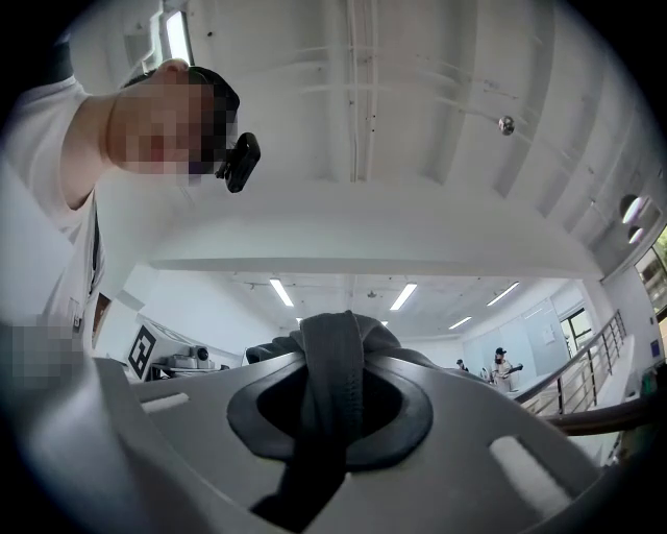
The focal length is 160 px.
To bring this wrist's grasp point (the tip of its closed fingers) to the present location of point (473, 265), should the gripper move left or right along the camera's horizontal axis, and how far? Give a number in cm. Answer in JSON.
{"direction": "right", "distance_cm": 133.6}

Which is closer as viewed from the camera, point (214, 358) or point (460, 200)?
point (460, 200)

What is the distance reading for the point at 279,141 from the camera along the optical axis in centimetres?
161.2

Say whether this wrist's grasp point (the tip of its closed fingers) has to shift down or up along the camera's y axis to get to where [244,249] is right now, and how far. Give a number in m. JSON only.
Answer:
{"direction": "up", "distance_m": 0.251}

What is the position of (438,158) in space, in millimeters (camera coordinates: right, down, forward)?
(1495, -1585, 1684)

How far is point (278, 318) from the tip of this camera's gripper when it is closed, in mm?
6487

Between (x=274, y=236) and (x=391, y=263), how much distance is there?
109.5cm

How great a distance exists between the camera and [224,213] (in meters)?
1.781

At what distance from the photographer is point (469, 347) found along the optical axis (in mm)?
4418

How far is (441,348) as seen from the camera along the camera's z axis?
4.902 meters

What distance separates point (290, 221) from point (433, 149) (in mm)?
2140

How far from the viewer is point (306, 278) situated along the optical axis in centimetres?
396.6

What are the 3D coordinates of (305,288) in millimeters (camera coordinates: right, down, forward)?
(-731, 500, 4342)

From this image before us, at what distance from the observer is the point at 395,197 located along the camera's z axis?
169.3cm

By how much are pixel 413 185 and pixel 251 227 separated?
211.6 cm

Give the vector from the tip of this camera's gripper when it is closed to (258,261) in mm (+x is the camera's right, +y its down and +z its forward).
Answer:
(-651, -137, 1236)

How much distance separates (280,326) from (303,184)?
5.707m

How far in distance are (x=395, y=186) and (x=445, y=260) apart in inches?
47.93

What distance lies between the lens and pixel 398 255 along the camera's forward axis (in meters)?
1.240

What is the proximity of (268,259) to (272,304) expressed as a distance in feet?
14.083

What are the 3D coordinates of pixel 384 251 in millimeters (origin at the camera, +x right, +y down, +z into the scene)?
(432, -155, 1263)

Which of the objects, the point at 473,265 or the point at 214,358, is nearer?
the point at 473,265

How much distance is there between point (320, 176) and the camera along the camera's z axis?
2.008m

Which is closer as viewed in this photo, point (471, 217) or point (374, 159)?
point (471, 217)

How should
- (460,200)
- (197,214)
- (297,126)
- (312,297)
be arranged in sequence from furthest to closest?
(312,297) > (197,214) > (460,200) > (297,126)

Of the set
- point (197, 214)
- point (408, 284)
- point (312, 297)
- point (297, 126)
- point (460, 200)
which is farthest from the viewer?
point (312, 297)

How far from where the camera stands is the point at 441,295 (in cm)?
439.9
